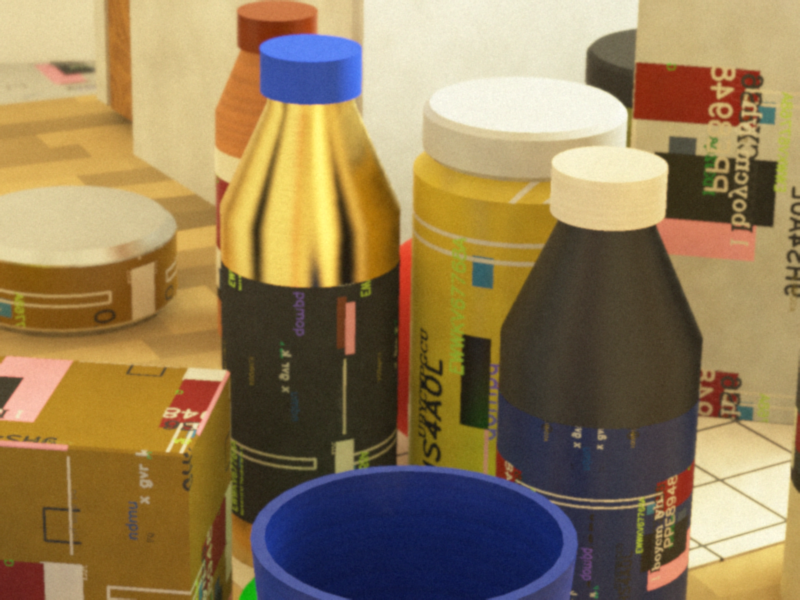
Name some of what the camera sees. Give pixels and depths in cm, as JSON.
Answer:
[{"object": "bottle", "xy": [606, 378], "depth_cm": 62.8}]

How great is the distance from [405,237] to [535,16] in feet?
0.338

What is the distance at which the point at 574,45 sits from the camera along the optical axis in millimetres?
996

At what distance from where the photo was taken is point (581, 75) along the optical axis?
1.003m

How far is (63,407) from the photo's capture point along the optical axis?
2.239ft

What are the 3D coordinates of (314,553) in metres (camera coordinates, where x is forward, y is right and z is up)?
(0.555, -0.019, -0.058)

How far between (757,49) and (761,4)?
0.051 ft

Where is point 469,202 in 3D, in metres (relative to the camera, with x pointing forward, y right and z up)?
(0.705, 0.020, 0.028)

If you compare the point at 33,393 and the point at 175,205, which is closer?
the point at 33,393

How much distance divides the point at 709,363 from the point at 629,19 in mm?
202

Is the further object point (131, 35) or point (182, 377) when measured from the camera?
point (131, 35)

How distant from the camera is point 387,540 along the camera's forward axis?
56.3 cm

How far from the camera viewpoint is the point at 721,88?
823 millimetres

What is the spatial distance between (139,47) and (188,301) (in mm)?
191

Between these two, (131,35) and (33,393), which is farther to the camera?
(131,35)

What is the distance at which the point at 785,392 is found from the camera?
0.857 m

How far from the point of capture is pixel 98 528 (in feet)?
2.187

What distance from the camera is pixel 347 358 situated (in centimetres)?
72.6
